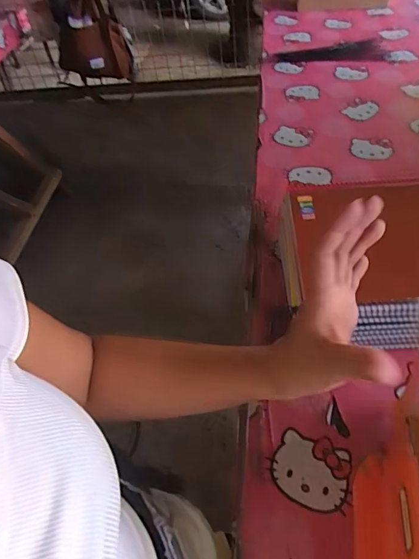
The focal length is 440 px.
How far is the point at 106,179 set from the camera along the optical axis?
1.905 meters

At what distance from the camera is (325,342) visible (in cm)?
30.3

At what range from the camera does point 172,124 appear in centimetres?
175.4

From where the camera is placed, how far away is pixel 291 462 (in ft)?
1.538

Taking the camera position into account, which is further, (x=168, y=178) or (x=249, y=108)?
(x=168, y=178)

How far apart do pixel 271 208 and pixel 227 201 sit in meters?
1.091

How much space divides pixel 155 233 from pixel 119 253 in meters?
0.191

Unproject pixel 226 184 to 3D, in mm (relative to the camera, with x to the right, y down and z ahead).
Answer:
(69, -394, 1802)

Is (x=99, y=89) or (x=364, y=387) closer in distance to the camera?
(x=364, y=387)

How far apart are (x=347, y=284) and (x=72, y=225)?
180.2 cm

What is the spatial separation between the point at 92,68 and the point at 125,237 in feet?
2.336

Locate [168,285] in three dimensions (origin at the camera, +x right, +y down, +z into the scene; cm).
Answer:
(-18.1, 2.7, 196.8)

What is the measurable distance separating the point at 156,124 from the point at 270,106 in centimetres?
93.4

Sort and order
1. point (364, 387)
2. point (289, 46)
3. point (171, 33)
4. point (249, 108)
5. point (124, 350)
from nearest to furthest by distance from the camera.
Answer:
point (124, 350) < point (364, 387) < point (289, 46) < point (249, 108) < point (171, 33)

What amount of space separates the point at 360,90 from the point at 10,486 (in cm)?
100.1

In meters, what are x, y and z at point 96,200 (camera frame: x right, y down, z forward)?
(-0.496, -0.351, 1.940)

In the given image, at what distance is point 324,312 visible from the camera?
0.305 metres

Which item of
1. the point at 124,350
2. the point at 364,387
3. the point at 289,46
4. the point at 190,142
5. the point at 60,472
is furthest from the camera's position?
the point at 190,142

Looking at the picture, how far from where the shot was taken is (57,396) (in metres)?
0.261

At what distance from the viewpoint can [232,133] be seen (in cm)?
166.8

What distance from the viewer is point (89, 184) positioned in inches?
75.53

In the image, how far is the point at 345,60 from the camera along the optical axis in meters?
1.043

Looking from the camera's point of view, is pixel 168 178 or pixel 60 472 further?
pixel 168 178
